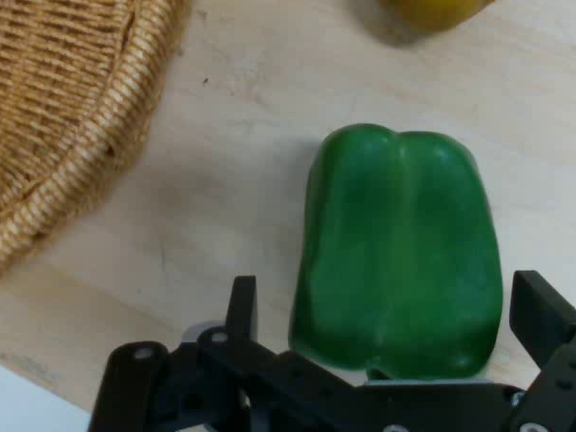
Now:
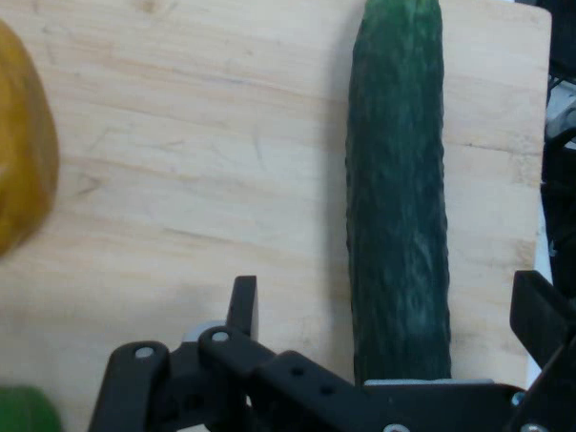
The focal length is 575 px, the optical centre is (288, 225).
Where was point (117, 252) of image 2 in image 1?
[532, 63]
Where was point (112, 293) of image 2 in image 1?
[521, 102]
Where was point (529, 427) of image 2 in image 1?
on the gripper
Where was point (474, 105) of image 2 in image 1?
out of view
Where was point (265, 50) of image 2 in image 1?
out of view
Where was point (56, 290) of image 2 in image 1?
[467, 89]
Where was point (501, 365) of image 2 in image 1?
out of view
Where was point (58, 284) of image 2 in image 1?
[470, 84]
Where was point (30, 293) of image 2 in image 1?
[442, 87]
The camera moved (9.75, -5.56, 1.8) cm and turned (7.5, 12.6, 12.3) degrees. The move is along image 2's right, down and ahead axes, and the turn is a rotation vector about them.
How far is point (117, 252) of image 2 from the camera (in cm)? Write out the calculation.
Same point in image 1: (532, 63)
Lens distortion: small
Without the rotation = (532, 63) rotated by (-7.5, -12.6, -12.3) degrees = (361, 118)
Parallax in x = 361 − 117 = 244 px
Pixels from centre = 361 − 288 = 73 px
Depth = (focal length × move right − pixels from centre × move ahead) ÷ parallax = (575 × 9.75 − 73 × 1.8) ÷ 244 = (5606.25 − 131.4) ÷ 244 = 5474.85 ÷ 244 = 22.4 cm
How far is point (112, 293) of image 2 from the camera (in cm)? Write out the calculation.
Same point in image 1: (521, 102)
Lens distortion: small
Without the rotation = (521, 102) rotated by (-7.5, -12.6, -12.3) degrees = (360, 153)
Parallax in x = 360 − 112 = 248 px
Pixels from centre = 360 − 288 = 72 px
Depth = (focal length × move right − pixels from centre × move ahead) ÷ parallax = (575 × 9.75 − 72 × 1.8) ÷ 248 = (5606.25 − 129.6) ÷ 248 = 5476.65 ÷ 248 = 22.1 cm
